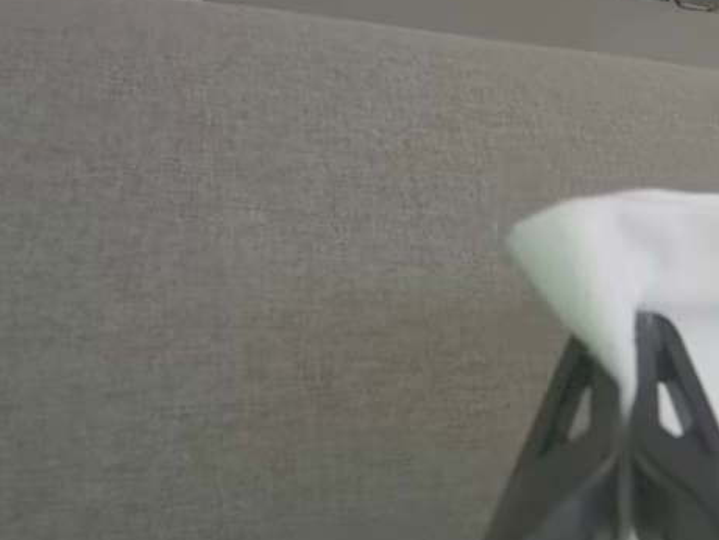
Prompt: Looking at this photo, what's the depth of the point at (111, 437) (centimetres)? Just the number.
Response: 20.9

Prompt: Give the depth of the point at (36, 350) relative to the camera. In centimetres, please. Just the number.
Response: 21.6

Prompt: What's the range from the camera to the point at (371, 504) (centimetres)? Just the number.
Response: 20.9

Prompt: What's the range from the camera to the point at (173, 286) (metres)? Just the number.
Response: 0.227

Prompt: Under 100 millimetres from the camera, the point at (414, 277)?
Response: nope

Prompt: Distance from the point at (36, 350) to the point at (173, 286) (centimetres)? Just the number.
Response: 3.5

